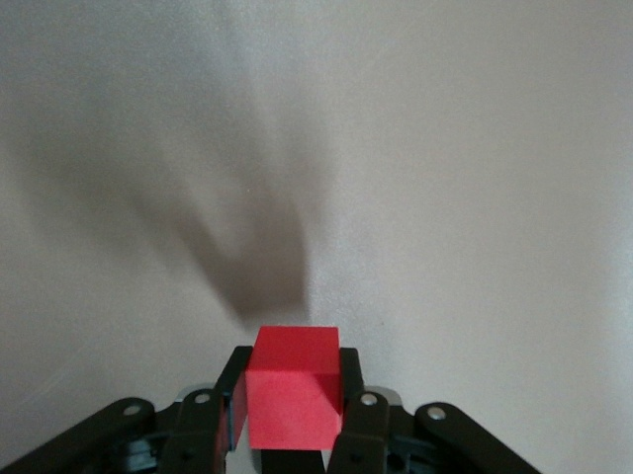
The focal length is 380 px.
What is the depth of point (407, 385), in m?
0.232
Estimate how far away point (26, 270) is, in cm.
17.4
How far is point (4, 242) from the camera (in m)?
0.168
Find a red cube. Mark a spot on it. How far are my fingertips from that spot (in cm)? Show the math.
Where the fingertips would meet: pixel (295, 385), depth ~ 16.4 cm
Red cube: pixel (293, 372), depth ~ 14.0 cm
Forward = object depth - fingertip depth = 14.0 - 16.4 = -2.4 cm
Right of the fingertips ~ 0.1 cm
Down from the fingertips ~ -1.4 cm
Total distance = sqrt(forward**2 + right**2 + down**2) = sqrt((-2.4)**2 + 0.1**2 + (-1.4)**2) = 2.8 cm
